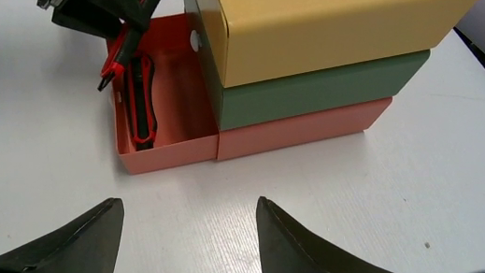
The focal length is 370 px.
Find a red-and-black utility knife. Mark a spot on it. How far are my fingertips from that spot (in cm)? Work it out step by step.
Where the fingertips would meet: pixel (189, 208), depth ≈ 14.9 cm
Red-and-black utility knife: pixel (139, 75), depth ≈ 47.4 cm
Ahead = object depth - fingertip depth = 47.4 - 14.9 = 32.5 cm
Right of the fingertips ≈ -7.8 cm
Down from the fingertips ≈ -13.6 cm
Straight-line distance = √(ahead² + right² + down²) = √(32.5² + (-7.8)² + (-13.6)²) = 36.1 cm
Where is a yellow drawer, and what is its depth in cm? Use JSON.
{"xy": [291, 5], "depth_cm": 25.5}
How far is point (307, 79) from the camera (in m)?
0.32
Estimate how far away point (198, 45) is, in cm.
37.0
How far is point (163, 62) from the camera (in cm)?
50.6
